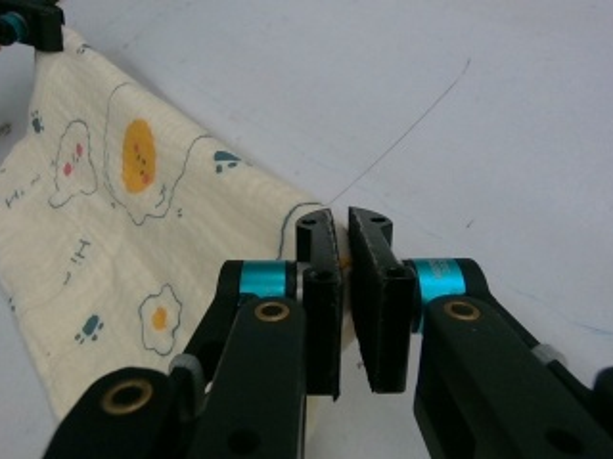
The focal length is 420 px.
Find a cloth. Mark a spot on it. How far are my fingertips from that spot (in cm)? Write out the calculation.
Where the fingertips would meet: pixel (329, 253), depth ~ 11.2 cm
Cloth: pixel (121, 238), depth ~ 22.7 cm
Ahead = object depth - fingertip depth = 22.7 - 11.2 = 11.5 cm
Right of the fingertips ~ -10.4 cm
Down from the fingertips ~ -0.2 cm
Total distance = sqrt(ahead**2 + right**2 + down**2) = sqrt(11.5**2 + (-10.4)**2 + (-0.2)**2) = 15.5 cm
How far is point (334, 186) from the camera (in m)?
0.20
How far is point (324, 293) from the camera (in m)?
0.08
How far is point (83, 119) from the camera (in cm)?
25.7
